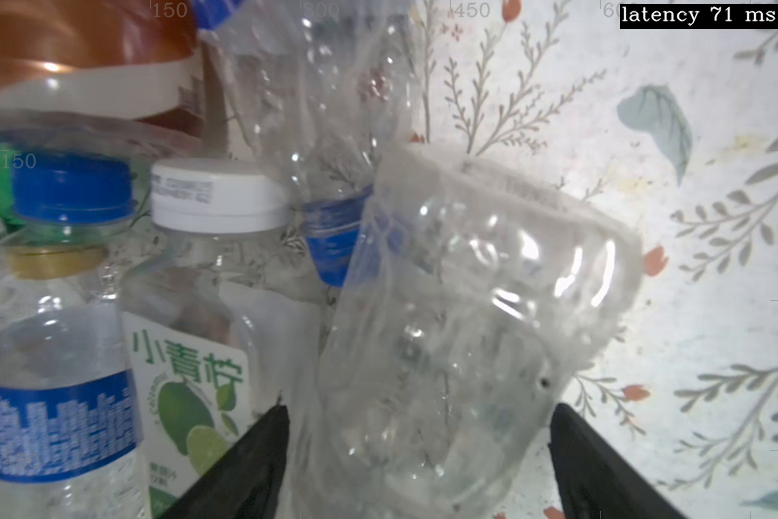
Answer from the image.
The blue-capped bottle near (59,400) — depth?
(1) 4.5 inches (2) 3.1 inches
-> (1)
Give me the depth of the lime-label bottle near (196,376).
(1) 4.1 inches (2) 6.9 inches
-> (1)
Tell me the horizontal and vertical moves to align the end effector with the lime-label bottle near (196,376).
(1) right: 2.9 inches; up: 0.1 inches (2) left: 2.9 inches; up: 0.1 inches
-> (2)
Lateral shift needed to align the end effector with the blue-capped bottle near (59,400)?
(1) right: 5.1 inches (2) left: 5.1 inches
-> (2)
